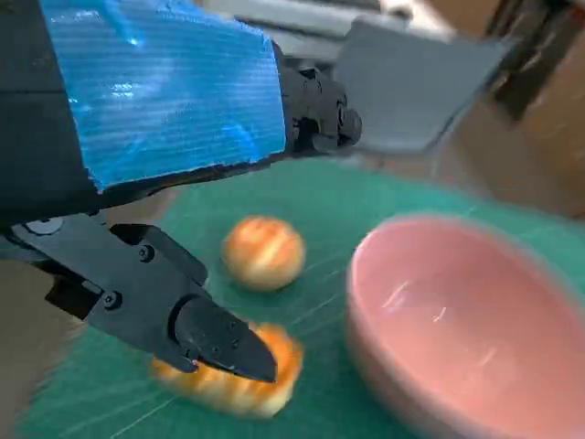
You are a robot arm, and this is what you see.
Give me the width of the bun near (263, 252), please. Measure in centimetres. 8.2 cm
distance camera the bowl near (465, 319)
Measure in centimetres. 34.0 cm
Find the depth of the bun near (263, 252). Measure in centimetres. 33.0 cm
